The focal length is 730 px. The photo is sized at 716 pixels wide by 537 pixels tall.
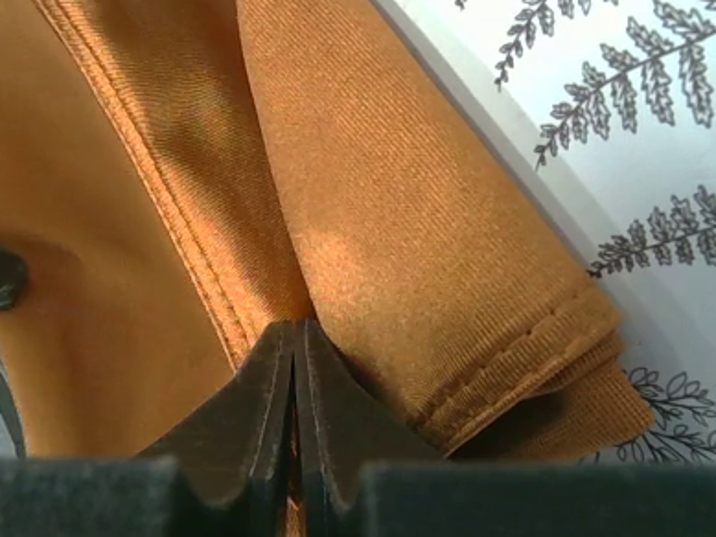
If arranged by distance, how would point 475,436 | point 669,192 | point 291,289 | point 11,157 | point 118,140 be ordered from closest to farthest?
point 669,192 < point 475,436 < point 291,289 < point 118,140 < point 11,157

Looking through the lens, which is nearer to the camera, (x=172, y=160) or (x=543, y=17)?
(x=543, y=17)

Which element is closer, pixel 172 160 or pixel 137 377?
pixel 172 160

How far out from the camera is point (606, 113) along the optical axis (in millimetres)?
94

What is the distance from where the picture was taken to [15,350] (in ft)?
0.60

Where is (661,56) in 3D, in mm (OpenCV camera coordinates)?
(36, -25, 87)

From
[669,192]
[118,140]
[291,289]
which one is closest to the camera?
[669,192]

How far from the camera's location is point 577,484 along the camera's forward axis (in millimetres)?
35

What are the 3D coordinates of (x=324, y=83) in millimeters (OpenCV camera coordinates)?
(-5, -29, 112)

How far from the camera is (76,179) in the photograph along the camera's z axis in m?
0.19

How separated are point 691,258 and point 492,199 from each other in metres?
0.03

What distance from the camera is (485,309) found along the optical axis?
3.98 inches

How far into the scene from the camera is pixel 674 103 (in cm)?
8.7

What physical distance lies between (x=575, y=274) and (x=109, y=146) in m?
0.12

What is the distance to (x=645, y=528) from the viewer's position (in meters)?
0.03

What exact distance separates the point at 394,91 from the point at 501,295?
1.34 inches

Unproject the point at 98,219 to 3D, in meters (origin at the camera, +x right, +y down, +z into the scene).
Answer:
(-0.069, -0.013, 0.187)

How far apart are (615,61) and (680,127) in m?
0.01

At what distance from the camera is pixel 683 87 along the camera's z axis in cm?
8.6

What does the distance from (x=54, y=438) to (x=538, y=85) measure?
148mm

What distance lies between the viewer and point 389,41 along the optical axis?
0.11m

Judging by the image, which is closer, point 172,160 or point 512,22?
point 512,22
